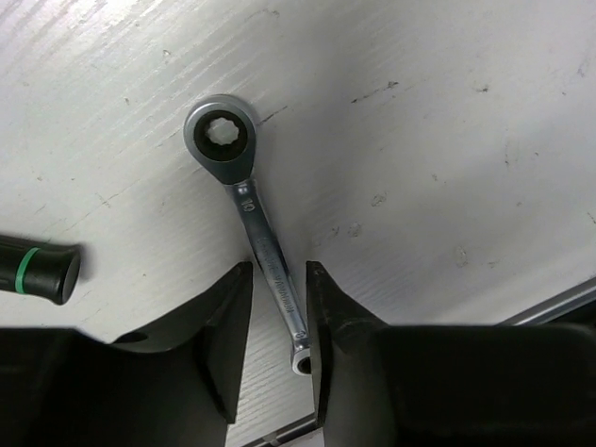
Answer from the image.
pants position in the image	no pants visible
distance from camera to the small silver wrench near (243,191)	5 inches
